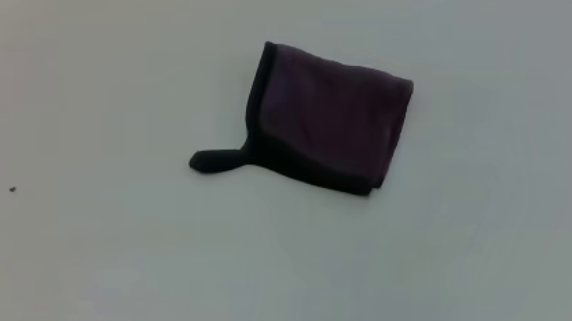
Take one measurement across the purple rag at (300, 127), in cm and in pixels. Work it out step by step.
Physical size ≈ 9.2 cm
Endpoints: (287, 176), (319, 58)
Apparent size = √((319 − 287)² + (176 − 58)²) = 122 px
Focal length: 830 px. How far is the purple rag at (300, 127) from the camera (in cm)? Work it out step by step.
Depth = focal length × physical size / apparent size = 830 × 9.2 / 122 = 62.6 cm
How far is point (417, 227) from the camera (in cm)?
58.8
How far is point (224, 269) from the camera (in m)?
0.56
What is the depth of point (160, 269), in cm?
55.7
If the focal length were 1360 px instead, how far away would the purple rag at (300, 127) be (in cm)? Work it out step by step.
Depth = focal length × physical size / apparent size = 1360 × 9.2 / 122 = 102.6 cm
